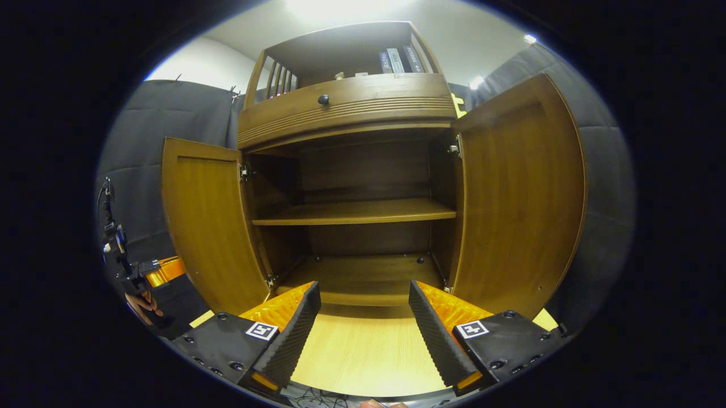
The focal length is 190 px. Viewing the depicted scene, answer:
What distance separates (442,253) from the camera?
1.757ft

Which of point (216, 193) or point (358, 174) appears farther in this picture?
point (358, 174)

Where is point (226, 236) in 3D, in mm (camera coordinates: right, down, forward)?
(-343, 77, 353)

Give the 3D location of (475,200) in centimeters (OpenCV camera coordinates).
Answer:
(20.4, -1.7, 29.2)

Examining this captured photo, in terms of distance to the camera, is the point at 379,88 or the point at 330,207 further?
the point at 330,207

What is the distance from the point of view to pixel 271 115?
36.6cm

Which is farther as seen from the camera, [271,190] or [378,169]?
[378,169]

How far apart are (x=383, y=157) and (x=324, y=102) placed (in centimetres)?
41.3

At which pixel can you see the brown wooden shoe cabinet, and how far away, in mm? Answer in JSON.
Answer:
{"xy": [346, 107], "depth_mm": 338}

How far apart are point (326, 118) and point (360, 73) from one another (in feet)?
1.311

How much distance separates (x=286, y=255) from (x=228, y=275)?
0.326 m

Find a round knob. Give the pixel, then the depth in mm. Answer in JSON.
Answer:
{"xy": [323, 100], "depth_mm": 325}

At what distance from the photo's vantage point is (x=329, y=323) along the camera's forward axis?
0.472m

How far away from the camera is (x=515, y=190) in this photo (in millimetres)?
168

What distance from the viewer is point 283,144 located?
39.8cm

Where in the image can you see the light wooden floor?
(363, 351)

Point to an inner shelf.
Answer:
(351,213)

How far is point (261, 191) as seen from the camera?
0.518 meters

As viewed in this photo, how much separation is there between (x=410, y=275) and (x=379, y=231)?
27.5 centimetres

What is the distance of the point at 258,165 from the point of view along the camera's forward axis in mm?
499

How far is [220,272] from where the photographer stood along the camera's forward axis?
306 millimetres
